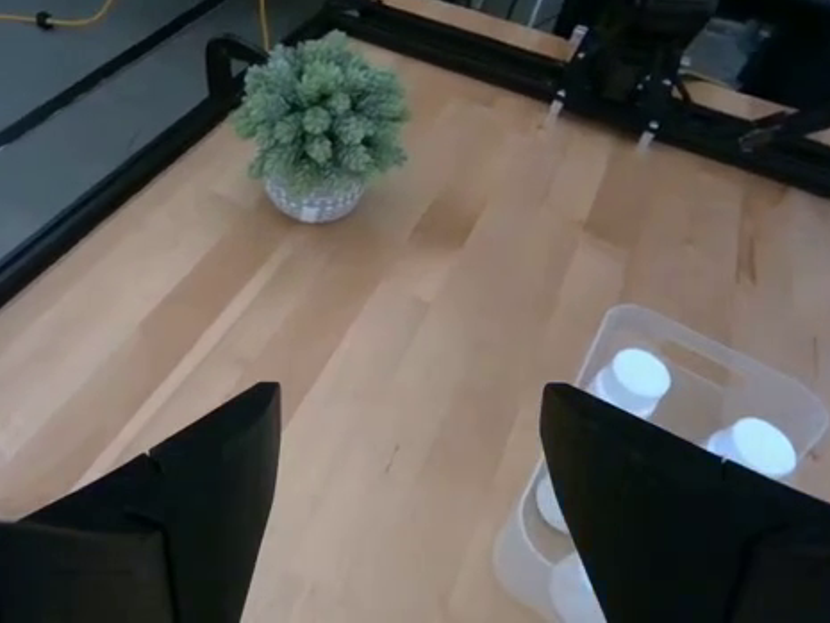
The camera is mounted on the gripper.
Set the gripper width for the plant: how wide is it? 14.1 centimetres
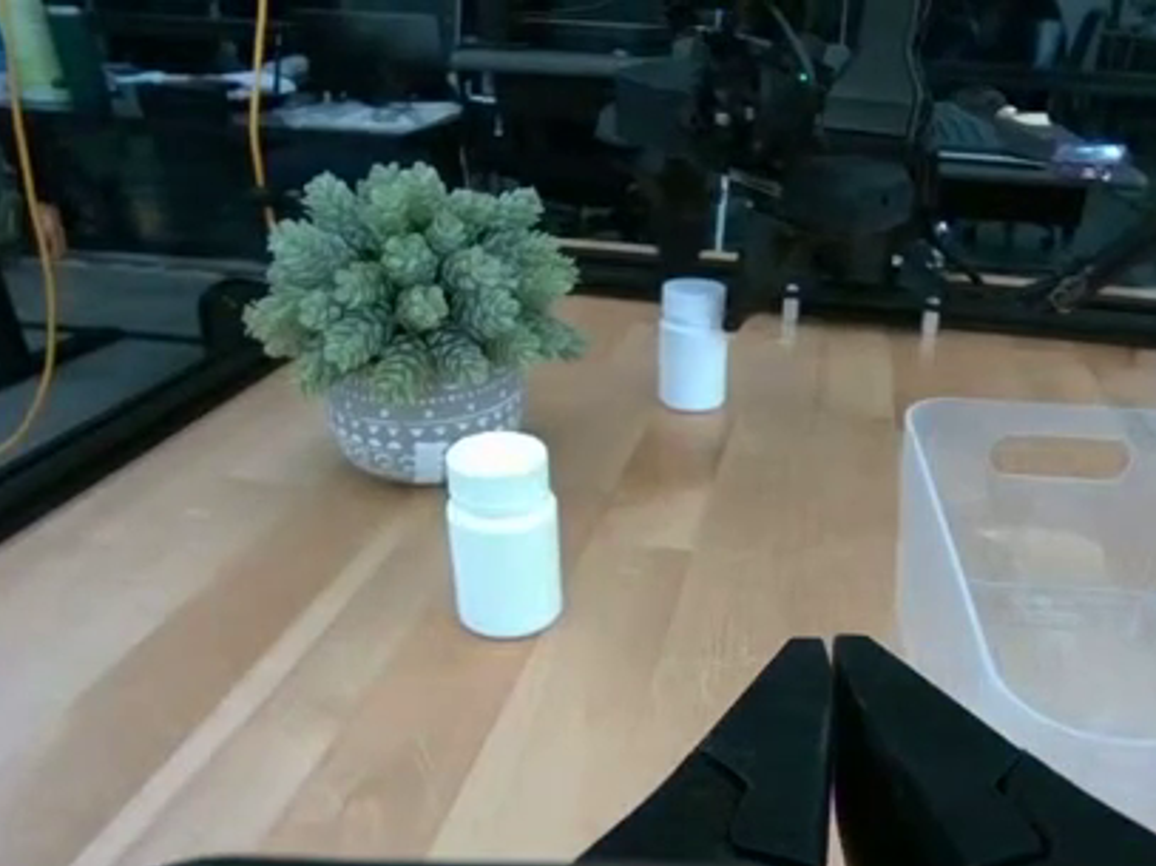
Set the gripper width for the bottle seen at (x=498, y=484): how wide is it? 4.0 centimetres
